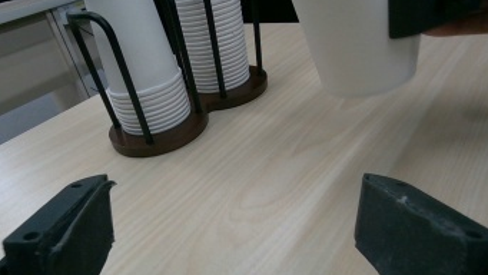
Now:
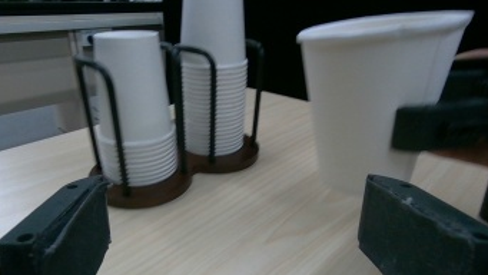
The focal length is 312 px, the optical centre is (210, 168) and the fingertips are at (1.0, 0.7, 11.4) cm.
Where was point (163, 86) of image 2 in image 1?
[162, 27]
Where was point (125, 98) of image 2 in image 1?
[127, 46]
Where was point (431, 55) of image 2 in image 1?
out of view
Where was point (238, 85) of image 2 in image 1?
[233, 12]
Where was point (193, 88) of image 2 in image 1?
[191, 25]
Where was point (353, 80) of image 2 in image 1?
out of view
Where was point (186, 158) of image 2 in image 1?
[198, 98]
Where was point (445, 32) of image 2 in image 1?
out of view
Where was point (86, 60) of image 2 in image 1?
[81, 14]
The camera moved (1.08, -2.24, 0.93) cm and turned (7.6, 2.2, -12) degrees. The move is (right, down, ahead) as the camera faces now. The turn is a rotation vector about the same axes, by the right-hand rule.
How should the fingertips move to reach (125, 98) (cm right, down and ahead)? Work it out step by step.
In image 1: (127, 46)
Lens distortion: small
Without the rotation = (127, 46) rotated by (-7.6, -2.2, 12) degrees = (140, 75)
Parallax in y = 75 - 98 = -23 px
Pixels from centre = 75 - 168 = -93 px
Depth = (focal length * move down - pixels from centre * move ahead) / parallax = (312 * (-2.24) - (-93) * 0.93) / (-23) = (-698.88 - (-86.49)) / (-23) = -612.39 / (-23) = 26.6 cm
Right of the camera = (x - centre x) * depth / focal length = (125 - 210) * 26.6 / 312 = -7.2 cm
Down from the camera = (y - centre y) * depth / focal length = (98 - 168) * 26.6 / 312 = -6.0 cm
Offset = (right, down, depth) - fingertips = (-7.2, -6.0, 26.6) - (1.0, 0.7, 11.4) = (-8.2, -6.7, 15.2) cm
Between the fingers? no
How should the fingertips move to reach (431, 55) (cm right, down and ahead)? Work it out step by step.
In image 1: out of view, so can't triangulate
Depth by eye: about 14.1 cm
Right of the camera = (x - centre x) * depth / focal length = (431 - 210) * 14.1 / 312 = 10.0 cm
Down from the camera = (y - centre y) * depth / focal length = (55 - 168) * 14.1 / 312 = -5.1 cm
Offset = (right, down, depth) - fingertips = (10.0, -5.1, 14.1) - (1.0, 0.7, 11.4) = (9.0, -5.8, 2.7) cm
Between the fingers? no
